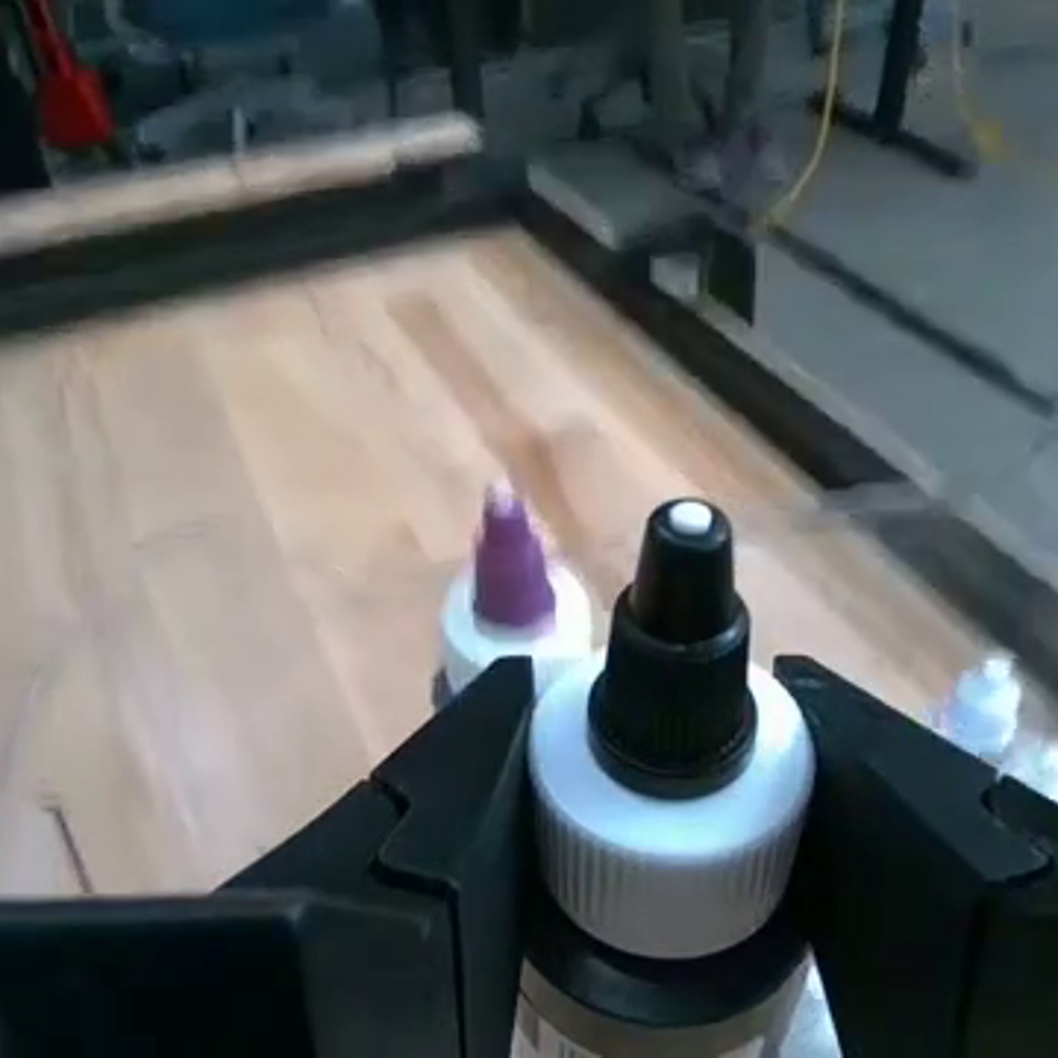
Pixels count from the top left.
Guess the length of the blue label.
Not in this picture
